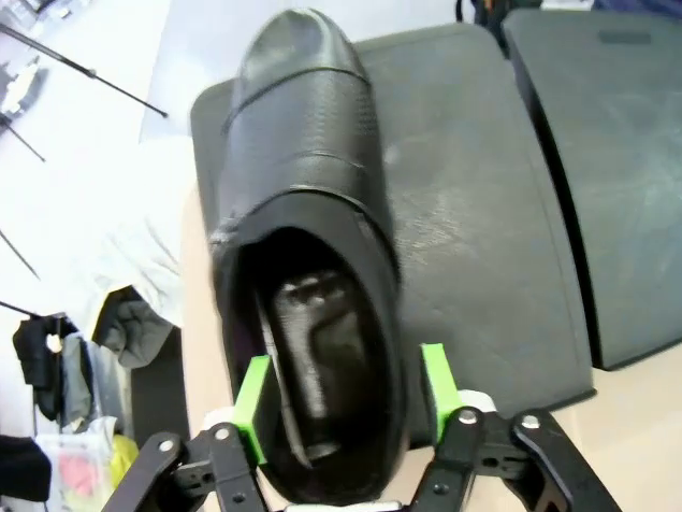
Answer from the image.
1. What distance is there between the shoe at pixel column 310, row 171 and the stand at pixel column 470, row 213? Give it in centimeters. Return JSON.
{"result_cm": 11.1}
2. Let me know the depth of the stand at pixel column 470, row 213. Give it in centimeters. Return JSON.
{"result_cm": 21.2}
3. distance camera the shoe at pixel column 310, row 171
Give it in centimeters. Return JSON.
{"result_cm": 14.0}
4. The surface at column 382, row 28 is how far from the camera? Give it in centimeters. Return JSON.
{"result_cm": 159.1}
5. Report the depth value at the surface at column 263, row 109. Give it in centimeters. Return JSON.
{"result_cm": 18.4}
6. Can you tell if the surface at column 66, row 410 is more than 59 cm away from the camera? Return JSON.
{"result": true}
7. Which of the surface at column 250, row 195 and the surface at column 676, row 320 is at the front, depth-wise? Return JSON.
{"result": "surface at column 250, row 195"}
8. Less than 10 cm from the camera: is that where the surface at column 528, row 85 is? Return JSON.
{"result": false}
